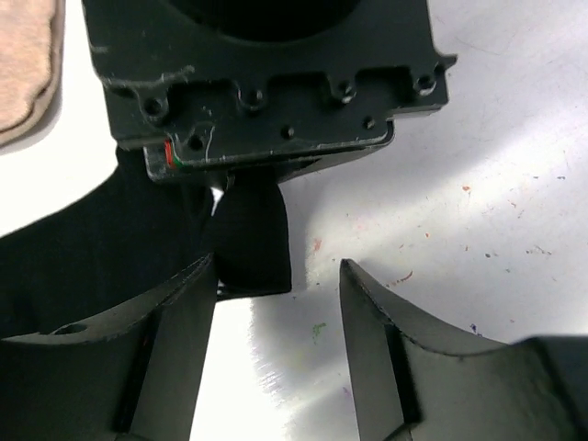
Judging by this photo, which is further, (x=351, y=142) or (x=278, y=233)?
(x=278, y=233)

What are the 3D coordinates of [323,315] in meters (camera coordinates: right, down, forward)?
(0.015, 0.043, 0.168)

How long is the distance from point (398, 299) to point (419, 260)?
72 millimetres

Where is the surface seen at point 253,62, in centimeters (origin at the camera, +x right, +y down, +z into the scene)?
(-0.8, -3.3, 7.4)

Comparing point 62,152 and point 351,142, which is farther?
point 62,152

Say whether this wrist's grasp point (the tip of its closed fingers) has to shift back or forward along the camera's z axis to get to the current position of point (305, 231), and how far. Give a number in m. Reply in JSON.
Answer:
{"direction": "forward", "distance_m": 0.026}

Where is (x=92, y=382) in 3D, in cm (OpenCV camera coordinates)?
(-3.3, 2.6, 5.8)

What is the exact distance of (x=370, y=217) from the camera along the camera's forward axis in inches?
6.72

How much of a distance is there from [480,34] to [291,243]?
0.452 ft

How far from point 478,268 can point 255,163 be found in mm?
120

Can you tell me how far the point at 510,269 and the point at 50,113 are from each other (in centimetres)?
26.2

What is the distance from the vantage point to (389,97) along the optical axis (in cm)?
8.6

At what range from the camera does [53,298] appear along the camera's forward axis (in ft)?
0.608

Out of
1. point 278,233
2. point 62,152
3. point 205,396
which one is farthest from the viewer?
point 62,152

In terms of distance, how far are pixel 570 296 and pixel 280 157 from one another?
0.145 meters

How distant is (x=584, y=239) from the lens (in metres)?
0.153

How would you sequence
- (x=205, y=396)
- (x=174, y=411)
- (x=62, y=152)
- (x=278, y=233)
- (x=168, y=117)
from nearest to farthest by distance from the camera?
(x=168, y=117) → (x=174, y=411) → (x=278, y=233) → (x=205, y=396) → (x=62, y=152)

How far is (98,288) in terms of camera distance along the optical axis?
0.603ft

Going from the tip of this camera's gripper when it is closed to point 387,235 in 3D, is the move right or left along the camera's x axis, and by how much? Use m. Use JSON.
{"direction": "right", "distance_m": 0.050}

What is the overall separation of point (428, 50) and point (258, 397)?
156 mm

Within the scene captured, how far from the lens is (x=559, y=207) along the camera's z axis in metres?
0.156

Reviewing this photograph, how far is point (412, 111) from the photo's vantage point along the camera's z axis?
9.2 centimetres

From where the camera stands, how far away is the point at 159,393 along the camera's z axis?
0.282ft

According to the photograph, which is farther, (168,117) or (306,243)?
(306,243)

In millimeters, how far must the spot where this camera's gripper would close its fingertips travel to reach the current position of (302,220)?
35

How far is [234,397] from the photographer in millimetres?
170

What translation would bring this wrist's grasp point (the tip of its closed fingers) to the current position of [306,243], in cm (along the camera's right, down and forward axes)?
(1.3, -0.7, 2.5)
